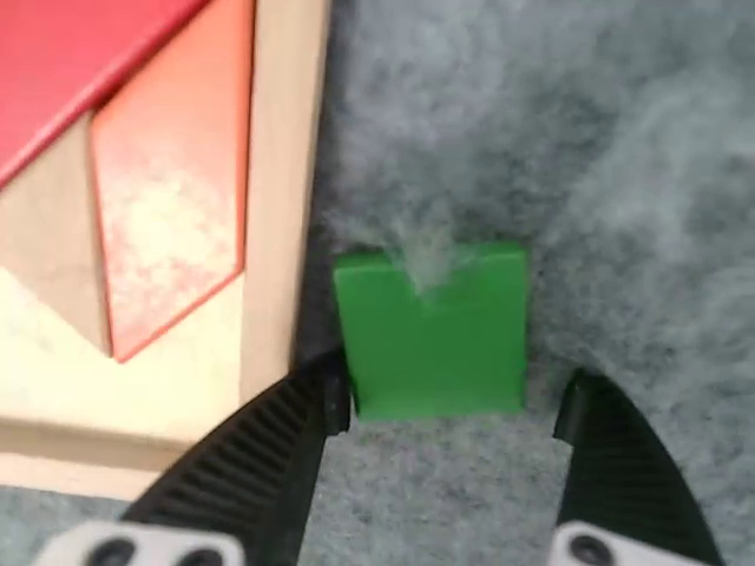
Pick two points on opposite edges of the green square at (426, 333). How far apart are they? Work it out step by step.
Actual size ≈ 3.6 cm
Endpoints: (345, 340), (525, 325)
Apparent size = √((525 - 345)² + (340 - 325)²) = 181 px
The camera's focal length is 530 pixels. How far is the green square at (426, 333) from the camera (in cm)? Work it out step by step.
Depth = focal length · actual size / apparent size = 530 · 3.6 / 181 = 10.5 cm
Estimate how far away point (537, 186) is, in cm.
9.6
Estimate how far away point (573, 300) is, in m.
0.106
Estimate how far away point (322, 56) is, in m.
0.083
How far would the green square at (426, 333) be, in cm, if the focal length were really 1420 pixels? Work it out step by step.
Depth = focal length · actual size / apparent size = 1420 · 3.6 / 181 = 28.2 cm
